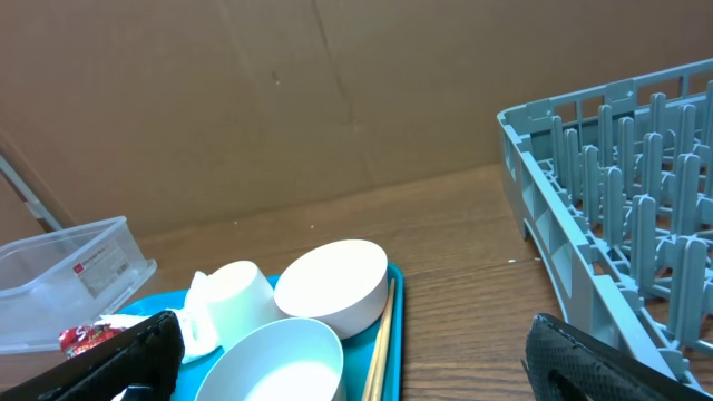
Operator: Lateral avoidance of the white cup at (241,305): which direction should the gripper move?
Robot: Right.
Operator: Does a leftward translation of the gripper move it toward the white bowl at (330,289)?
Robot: Yep.
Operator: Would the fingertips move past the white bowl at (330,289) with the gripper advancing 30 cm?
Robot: Yep.
